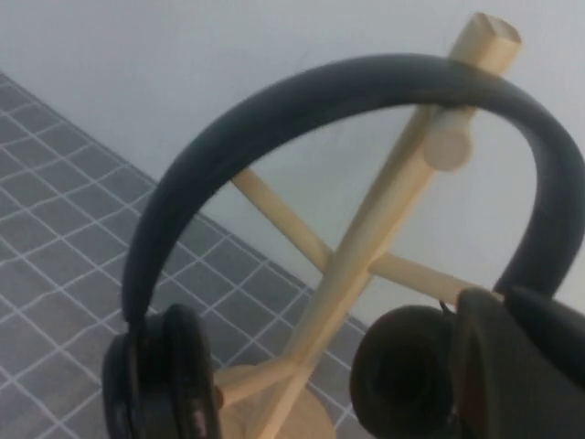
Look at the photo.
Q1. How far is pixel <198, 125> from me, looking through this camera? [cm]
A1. 56.6 centimeters.

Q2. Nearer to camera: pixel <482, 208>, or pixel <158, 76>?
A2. Pixel <482, 208>.

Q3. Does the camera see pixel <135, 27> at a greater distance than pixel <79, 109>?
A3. No.

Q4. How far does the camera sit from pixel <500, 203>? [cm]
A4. 44.1 centimeters.

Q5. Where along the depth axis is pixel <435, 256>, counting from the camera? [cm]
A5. 48.7 centimeters.

